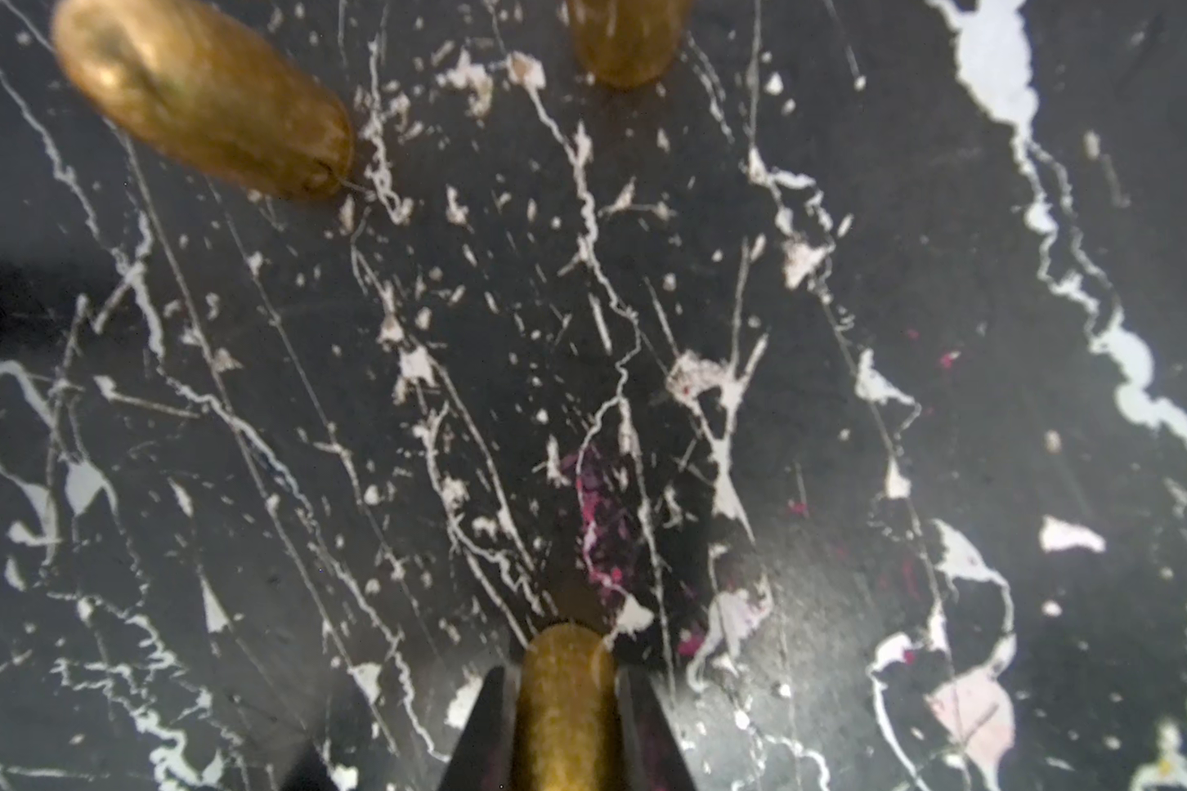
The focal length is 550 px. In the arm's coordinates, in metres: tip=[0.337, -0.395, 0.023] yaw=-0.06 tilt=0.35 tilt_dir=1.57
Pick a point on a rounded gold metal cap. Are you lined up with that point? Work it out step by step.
Rounded gold metal cap: pixel (566, 761)
Going straight down, the gripper lands at: (577, 701)
Error right in the image ≈ -0.001 m
Error up in the image ≈ 0.006 m, after correcting for the viewing angle (in raw pixels, the point is below the landing spot)
Image right, in the arm's axes = (cos(yaw), sin(yaw)) = (cos(-0.06), sin(-0.06)) = (0.998, -0.060)
Image up, in the arm's axes = (-sin(yaw), cos(yaw)) = (0.060, 0.998)
Move = error right × image right + error up × image up = -0.001 × (0.998, -0.060) + 0.006 × (0.060, 0.998) = (-0.001, 0.006) m
Goal = tip + move = (0.337, -0.395) + (-0.001, 0.006) = (0.336, -0.389) m
Distance to move = √((-0.001)² + 0.006²) = 0.006 m
Lined up (within 0.02 m)? 0.006 < 0.02, so yes
